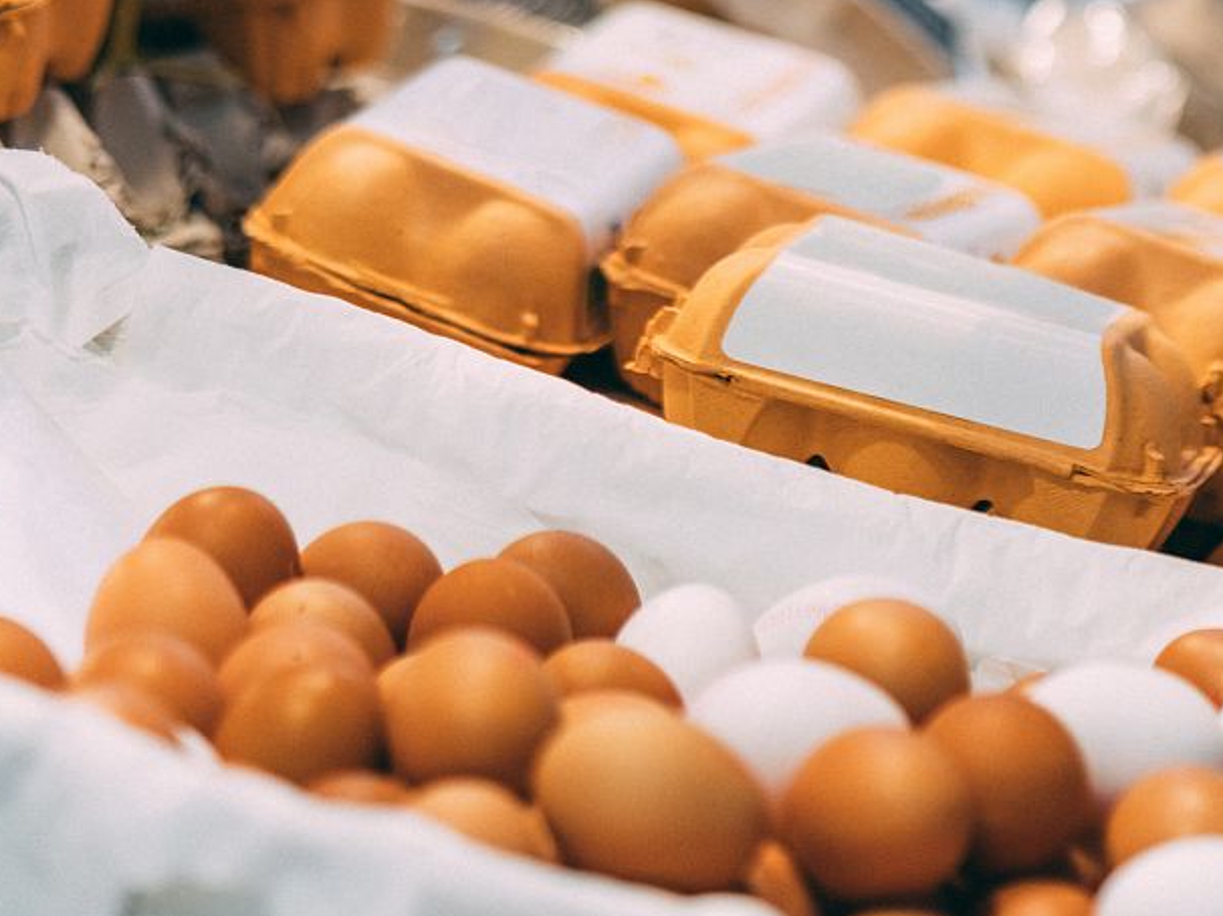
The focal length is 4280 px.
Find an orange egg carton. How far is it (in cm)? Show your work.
Position in the image: (943, 382)
Edges: (679, 311), (1221, 459)
Size in the image = sqrt((1221 - 679)^2 + (459 - 311)^2) = 562 px
Actual size ≈ 16.6 cm
Distance = focal length * actual size / size in the image = 4280 * 16.6 / 562 = 126.4 cm
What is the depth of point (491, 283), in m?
1.351
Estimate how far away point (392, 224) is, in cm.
136.7
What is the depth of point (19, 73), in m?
1.392
